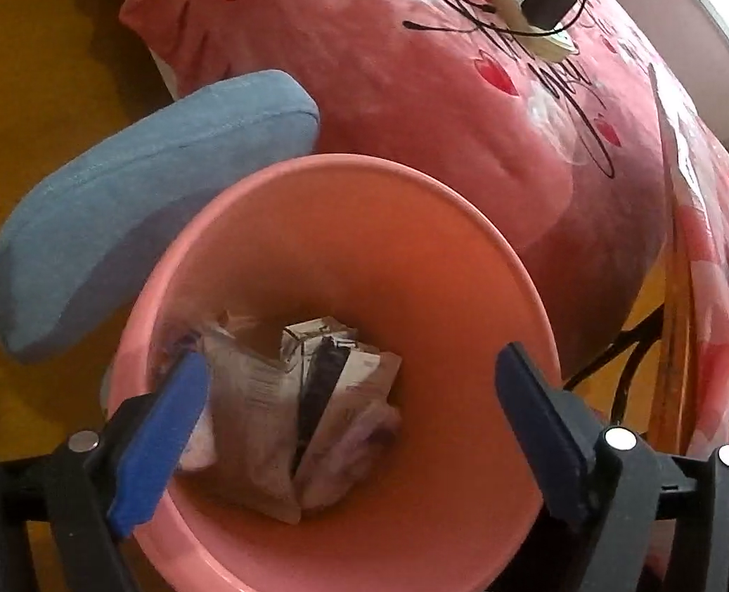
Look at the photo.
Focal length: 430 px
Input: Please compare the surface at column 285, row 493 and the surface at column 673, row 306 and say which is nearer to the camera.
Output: surface at column 673, row 306
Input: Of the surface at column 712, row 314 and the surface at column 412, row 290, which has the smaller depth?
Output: surface at column 712, row 314
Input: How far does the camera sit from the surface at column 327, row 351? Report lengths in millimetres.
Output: 303
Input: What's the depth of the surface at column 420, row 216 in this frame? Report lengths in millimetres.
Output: 227
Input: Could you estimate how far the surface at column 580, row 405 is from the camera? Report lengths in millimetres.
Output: 87
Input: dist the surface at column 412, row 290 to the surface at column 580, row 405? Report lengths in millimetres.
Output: 195
